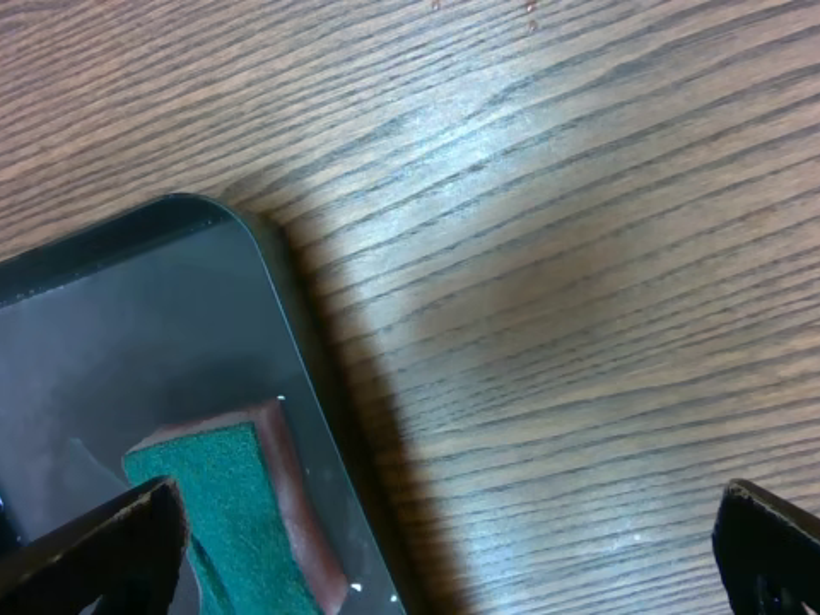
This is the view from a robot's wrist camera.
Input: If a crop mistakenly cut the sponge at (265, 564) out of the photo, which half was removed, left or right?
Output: Left
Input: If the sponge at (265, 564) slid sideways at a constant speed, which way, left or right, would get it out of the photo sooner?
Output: Left
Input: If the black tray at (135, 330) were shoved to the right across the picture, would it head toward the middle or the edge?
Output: The middle
